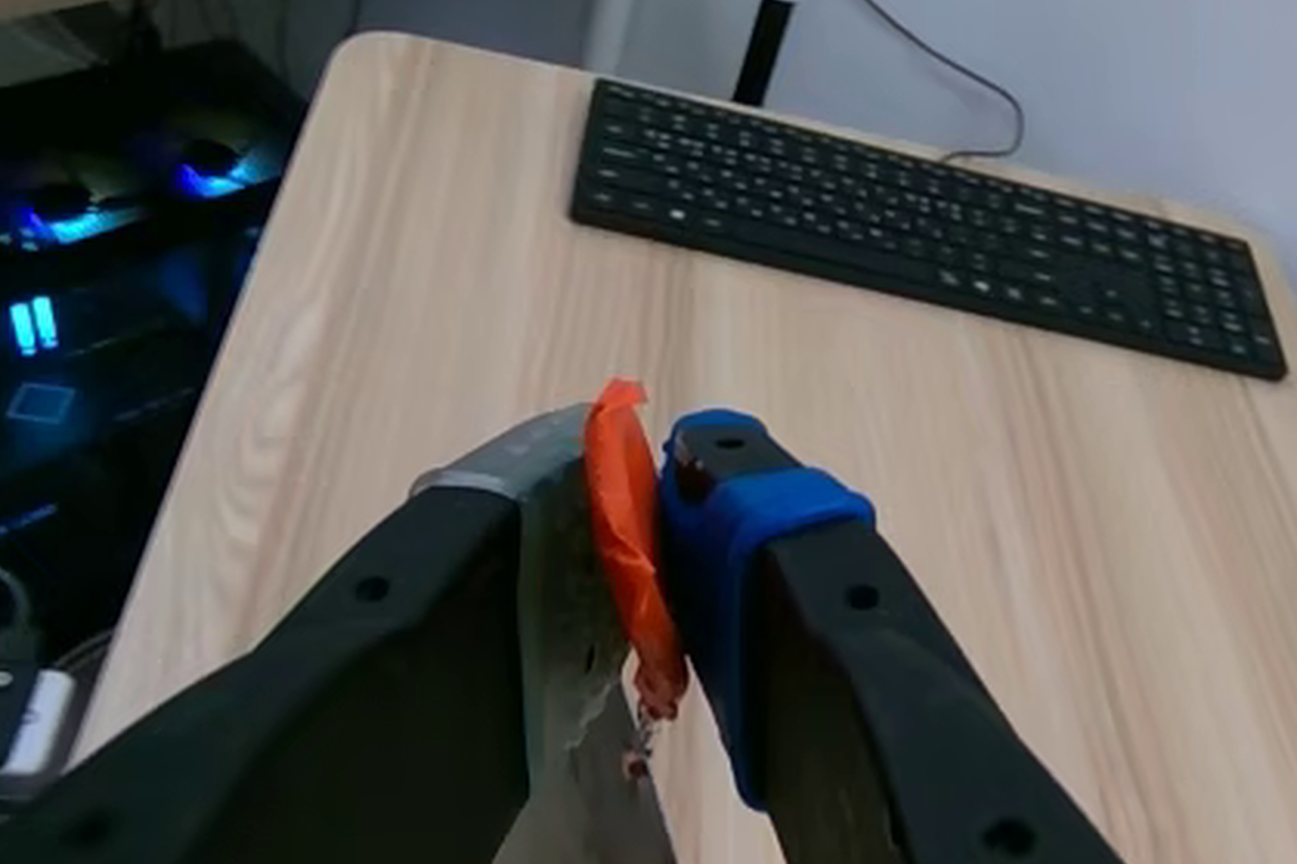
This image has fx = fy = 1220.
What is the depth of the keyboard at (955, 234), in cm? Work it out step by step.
Actual span ≈ 40.7 cm
Edges: (579, 148), (1267, 306)
Apparent span = √((1267 − 579)² + (306 − 148)²) = 706 px
Depth = focal length × actual span ÷ apparent span = 1220 × 40.7 ÷ 706 = 70.3 cm
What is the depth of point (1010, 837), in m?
0.068
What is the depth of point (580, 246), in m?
0.606
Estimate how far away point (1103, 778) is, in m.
0.474
